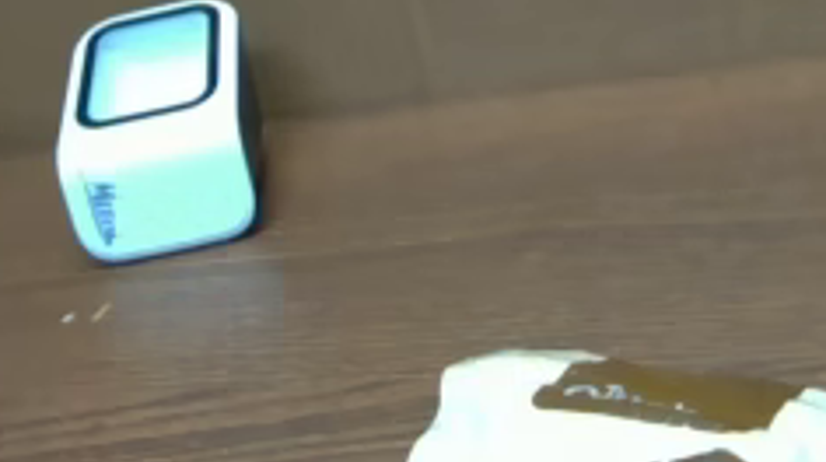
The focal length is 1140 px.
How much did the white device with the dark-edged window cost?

Can't tell from the photo.

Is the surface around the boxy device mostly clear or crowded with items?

The surface around it is mostly clear, with just a couple of tiny pale bits on it.

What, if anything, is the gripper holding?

No gripper fingers can be clearly made out, and nothing is plainly being held.

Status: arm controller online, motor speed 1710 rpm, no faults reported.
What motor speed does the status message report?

1710 rpm

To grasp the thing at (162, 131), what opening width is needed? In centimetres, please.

9.4 cm, roughly.

